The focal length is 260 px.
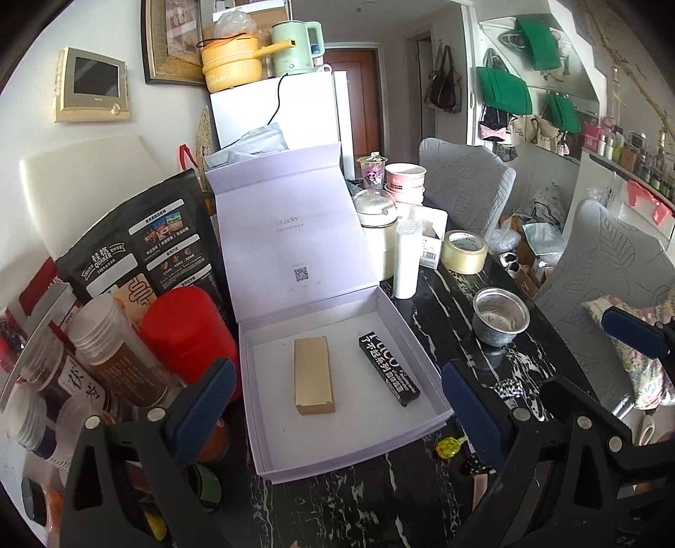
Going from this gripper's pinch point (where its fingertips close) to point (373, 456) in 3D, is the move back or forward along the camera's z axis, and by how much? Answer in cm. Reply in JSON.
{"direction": "forward", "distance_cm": 11.6}

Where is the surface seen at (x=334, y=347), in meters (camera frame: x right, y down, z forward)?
(-0.003, 0.092, 0.380)

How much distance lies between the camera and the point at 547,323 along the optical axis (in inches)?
14.21

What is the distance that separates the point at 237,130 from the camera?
77.9 cm

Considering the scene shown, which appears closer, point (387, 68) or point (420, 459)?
point (420, 459)

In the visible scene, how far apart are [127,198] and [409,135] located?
3189 millimetres

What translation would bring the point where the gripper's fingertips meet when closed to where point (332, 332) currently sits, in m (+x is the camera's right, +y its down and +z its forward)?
(-0.006, 0.039, 0.271)

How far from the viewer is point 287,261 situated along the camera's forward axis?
38.2 cm

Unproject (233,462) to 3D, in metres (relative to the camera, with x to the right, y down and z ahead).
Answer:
(-0.129, 0.222, 0.250)

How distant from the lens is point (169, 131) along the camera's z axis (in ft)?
1.766

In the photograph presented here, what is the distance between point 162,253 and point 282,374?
0.238 meters

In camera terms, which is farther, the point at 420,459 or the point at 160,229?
the point at 160,229

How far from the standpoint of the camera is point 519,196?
180.8cm

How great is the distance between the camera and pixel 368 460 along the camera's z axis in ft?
0.824

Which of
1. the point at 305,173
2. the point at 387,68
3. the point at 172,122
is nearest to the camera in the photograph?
the point at 305,173

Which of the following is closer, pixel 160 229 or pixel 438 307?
pixel 160 229

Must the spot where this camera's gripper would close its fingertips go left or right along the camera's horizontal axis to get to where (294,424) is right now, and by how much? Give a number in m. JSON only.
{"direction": "left", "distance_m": 0.052}

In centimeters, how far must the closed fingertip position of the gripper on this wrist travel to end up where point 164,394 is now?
19.2

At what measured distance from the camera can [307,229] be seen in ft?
1.297

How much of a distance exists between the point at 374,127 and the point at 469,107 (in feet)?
7.404

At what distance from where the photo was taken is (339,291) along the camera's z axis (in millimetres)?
385

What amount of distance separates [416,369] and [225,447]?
0.885 ft

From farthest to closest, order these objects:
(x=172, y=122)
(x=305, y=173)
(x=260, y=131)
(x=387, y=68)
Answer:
(x=387, y=68), (x=172, y=122), (x=260, y=131), (x=305, y=173)

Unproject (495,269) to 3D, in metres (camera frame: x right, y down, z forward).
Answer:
(0.348, -0.035, 0.489)

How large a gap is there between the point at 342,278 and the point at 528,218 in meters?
1.880

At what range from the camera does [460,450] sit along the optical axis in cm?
24.0

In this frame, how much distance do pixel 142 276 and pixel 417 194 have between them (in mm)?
512
